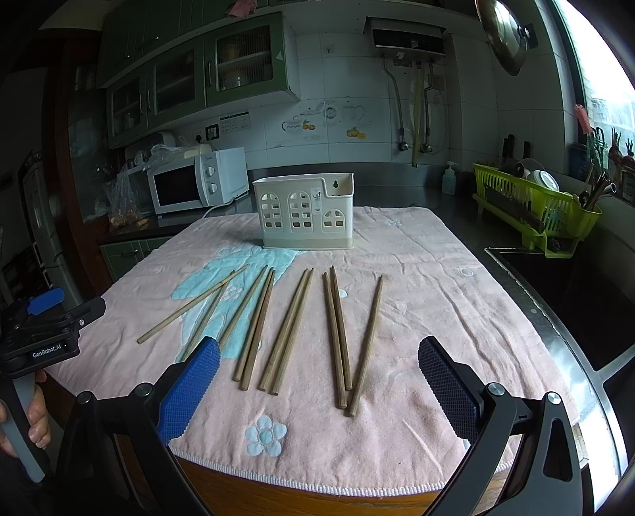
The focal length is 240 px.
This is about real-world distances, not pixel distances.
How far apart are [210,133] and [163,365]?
1330 millimetres

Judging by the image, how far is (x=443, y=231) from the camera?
544 millimetres

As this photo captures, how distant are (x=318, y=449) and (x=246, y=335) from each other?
0.17 m

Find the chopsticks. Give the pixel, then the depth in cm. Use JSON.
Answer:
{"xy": [293, 329], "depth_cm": 28.7}

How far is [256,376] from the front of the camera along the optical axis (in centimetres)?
23.4

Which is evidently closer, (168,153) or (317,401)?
(317,401)

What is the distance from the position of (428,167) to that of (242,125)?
1017 mm

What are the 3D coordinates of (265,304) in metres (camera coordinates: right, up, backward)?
(-0.071, -0.047, -0.334)

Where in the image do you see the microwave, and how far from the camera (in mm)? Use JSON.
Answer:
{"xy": [198, 183], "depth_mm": 916}

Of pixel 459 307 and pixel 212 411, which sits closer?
pixel 212 411

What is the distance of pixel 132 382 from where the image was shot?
21.0 cm

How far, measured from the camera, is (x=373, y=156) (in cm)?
114.8

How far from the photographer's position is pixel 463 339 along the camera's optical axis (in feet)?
0.80

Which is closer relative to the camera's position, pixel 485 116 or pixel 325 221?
pixel 325 221

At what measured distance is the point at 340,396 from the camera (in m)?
0.20

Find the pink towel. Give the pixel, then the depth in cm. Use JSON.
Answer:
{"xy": [436, 286], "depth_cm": 34.7}

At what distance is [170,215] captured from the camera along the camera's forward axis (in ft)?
3.31

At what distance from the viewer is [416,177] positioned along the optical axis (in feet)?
3.78

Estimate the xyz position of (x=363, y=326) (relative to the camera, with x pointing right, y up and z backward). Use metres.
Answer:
(0.057, -0.068, -0.290)

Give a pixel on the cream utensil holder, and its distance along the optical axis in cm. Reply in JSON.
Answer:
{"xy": [305, 214], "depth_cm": 45.7}

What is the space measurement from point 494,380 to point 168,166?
127.9 centimetres
